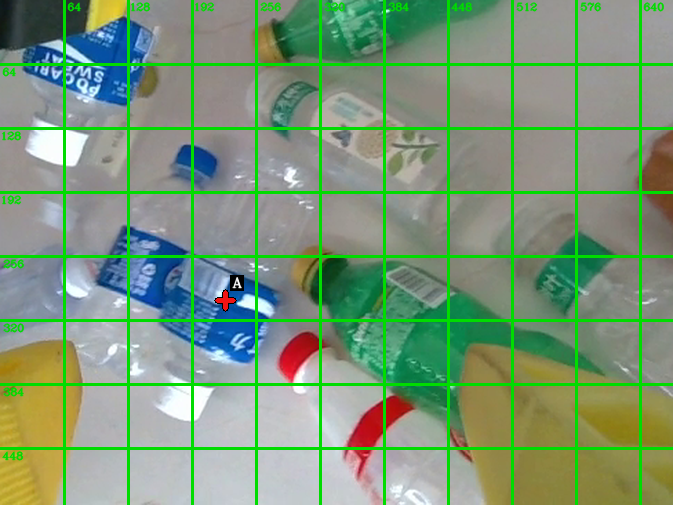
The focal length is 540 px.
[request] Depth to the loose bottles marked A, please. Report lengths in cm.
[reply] 29.9
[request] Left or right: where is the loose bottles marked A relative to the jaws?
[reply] left
